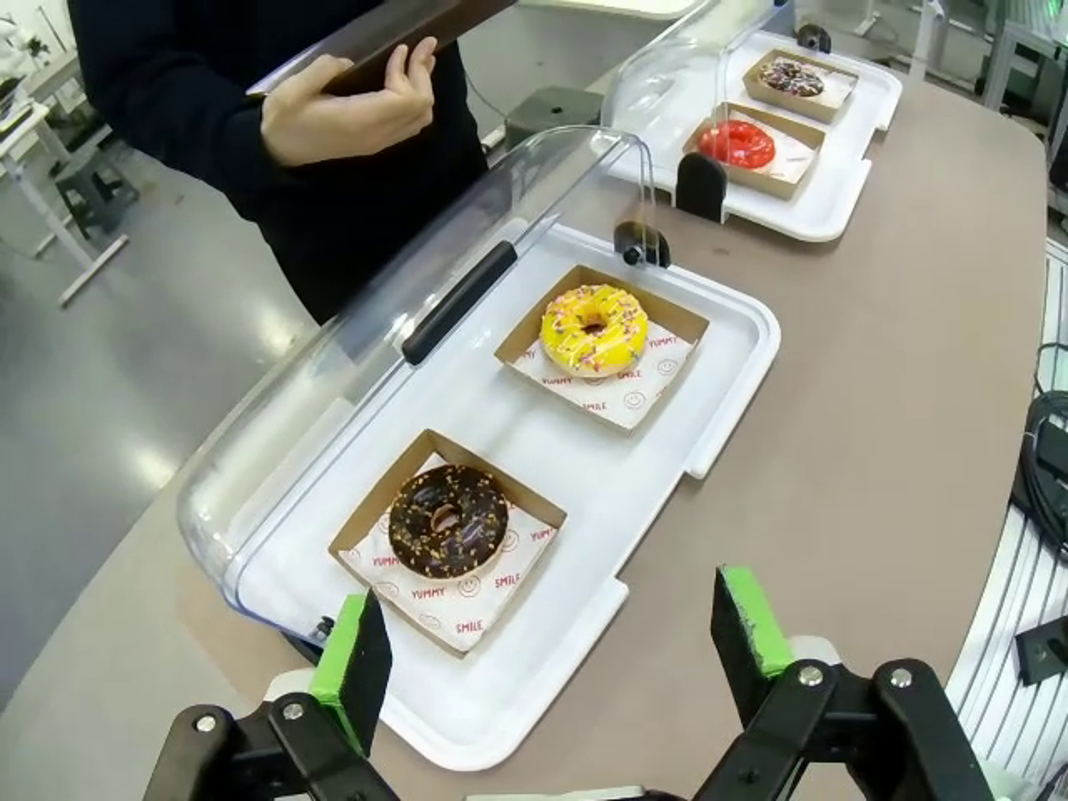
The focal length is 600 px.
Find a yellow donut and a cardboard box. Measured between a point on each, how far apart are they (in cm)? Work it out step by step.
Yellow donut: pixel (594, 326), depth: about 54.3 cm
Cardboard box: pixel (621, 399), depth: about 50.7 cm
Gap across the image: about 7.0 cm
Depth gap = 54.3 - 50.7 = 3.6 cm
Distance = sqrt(gap across the image^2 + depth gap^2) = sqrt(7.0^2 + 3.6^2) = 7.9 cm
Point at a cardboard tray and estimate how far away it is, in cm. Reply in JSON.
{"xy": [806, 134], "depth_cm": 63.8}
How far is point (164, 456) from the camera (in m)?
1.726
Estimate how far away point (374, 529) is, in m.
0.473
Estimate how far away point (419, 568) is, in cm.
42.8
